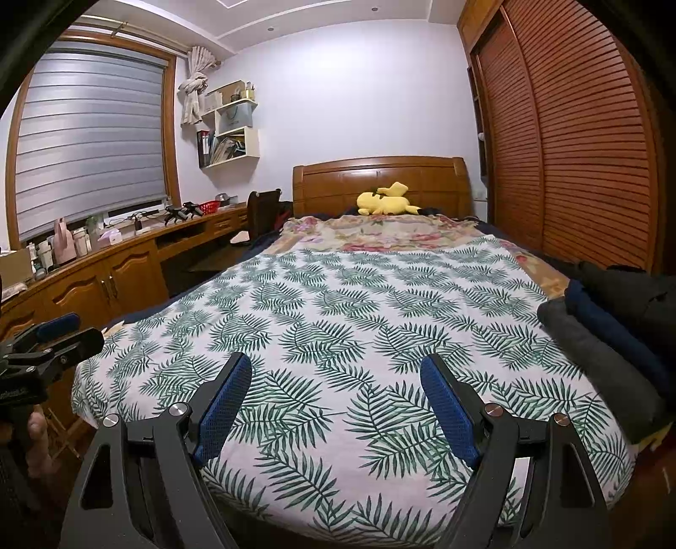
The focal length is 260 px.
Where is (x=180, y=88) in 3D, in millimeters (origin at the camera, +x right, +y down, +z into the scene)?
(-1446, -1857, 1581)

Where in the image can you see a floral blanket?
(380, 234)

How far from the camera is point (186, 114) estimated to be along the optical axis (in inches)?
66.30

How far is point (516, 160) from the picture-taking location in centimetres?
89.5

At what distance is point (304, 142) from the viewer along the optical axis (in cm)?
203.9

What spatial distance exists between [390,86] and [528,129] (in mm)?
1557

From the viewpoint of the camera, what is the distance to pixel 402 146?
1912mm

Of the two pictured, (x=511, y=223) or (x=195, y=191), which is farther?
(x=195, y=191)

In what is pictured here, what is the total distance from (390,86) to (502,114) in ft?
4.23

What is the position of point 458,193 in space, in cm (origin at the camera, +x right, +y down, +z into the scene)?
(102.2, -76.3, 187.9)

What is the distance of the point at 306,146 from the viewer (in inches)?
80.52

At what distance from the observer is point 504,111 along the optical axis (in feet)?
2.84

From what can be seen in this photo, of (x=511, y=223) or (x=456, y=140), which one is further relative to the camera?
(x=456, y=140)

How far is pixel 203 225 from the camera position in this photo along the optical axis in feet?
4.93

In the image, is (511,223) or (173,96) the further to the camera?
(173,96)

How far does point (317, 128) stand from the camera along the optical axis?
1987 mm

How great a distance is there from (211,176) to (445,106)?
2.29m

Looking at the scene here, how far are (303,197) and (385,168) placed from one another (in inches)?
28.58
